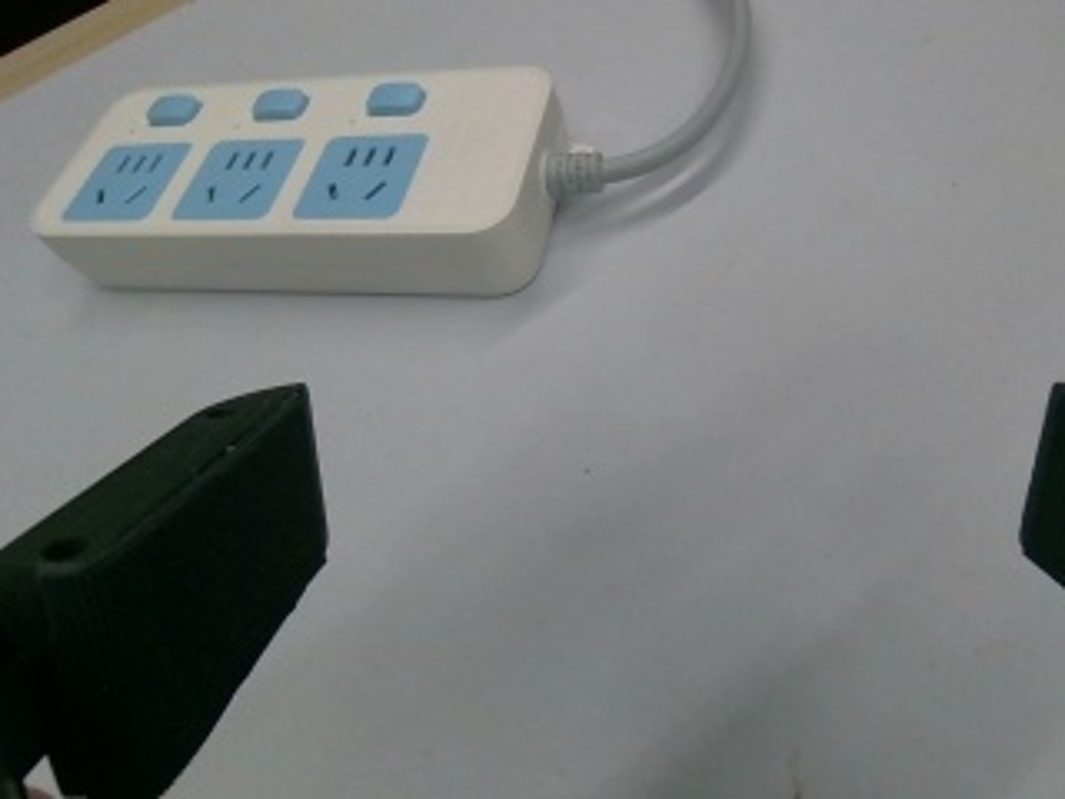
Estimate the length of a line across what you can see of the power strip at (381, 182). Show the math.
Real span ~ 20.8 cm
Opposite edges: (38, 233), (700, 136)
Span in the image = sqrt((700 - 38)**2 + (233 - 136)**2) = 669 px
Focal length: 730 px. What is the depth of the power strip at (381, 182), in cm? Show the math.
Depth = focal length * real span / span in the image = 730 * 20.8 / 669 = 22.7 cm
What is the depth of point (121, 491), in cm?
6.6
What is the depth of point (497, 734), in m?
0.155
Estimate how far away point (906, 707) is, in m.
0.144
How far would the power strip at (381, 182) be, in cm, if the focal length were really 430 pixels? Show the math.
Depth = focal length * real span / span in the image = 430 * 20.8 / 669 = 13.4 cm
